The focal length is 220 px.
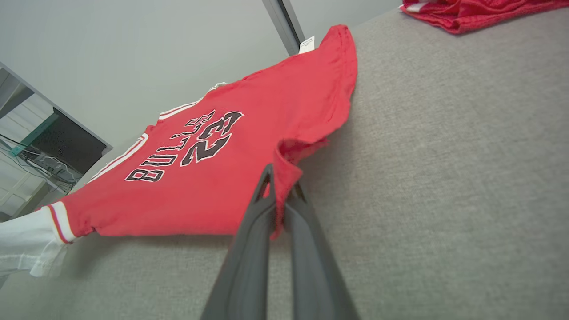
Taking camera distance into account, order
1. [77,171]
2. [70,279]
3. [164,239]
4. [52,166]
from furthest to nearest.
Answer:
[77,171], [52,166], [70,279], [164,239]

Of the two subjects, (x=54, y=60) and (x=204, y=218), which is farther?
(x=54, y=60)

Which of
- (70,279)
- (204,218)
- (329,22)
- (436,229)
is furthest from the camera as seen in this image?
(329,22)

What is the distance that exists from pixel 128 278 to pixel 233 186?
0.14m

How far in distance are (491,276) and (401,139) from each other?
93 mm

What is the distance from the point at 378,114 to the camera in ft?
0.60

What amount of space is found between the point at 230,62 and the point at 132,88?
41.2 cm

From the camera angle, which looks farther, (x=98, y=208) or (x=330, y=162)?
(x=98, y=208)

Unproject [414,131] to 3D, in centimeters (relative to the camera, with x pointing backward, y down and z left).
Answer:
(-15.7, -1.8, -9.5)

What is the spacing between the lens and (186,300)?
16.0 cm

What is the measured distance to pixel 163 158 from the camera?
0.29 metres

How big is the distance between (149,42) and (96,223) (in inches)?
26.86

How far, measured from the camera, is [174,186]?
222 millimetres

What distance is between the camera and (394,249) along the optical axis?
119mm

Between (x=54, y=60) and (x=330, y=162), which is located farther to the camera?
(x=54, y=60)

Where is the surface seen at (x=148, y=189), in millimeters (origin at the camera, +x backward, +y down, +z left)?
(-231, 36, 145)

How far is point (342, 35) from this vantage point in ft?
0.89

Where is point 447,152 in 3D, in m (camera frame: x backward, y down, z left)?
(-0.137, -0.002, -0.105)

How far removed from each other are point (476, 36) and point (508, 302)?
21.7 cm

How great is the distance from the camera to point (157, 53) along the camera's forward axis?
0.70m

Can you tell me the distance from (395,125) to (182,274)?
209 mm

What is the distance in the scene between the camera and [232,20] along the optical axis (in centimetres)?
61.6

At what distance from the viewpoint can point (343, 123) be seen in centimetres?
19.1
